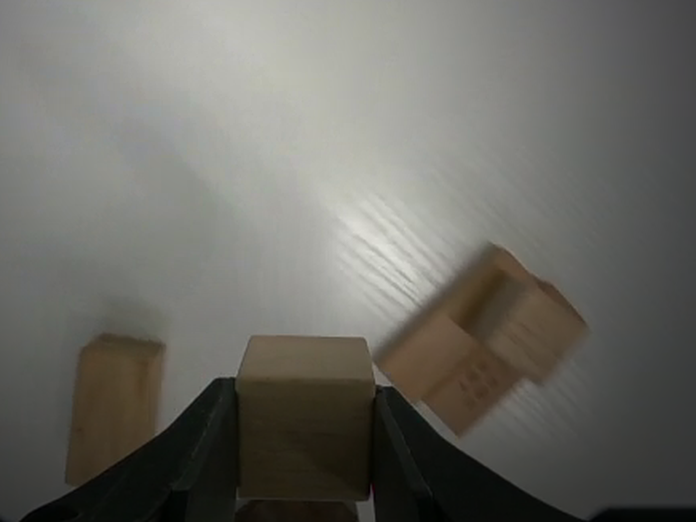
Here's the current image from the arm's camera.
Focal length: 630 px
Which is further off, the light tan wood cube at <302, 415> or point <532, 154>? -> point <532, 154>
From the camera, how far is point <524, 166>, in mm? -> 280 mm
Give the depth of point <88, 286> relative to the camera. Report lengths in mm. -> 269 mm
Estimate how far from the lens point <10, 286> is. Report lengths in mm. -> 266 mm
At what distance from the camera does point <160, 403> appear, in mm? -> 274 mm
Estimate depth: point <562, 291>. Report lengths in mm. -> 287 mm
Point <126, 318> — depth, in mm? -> 271 mm
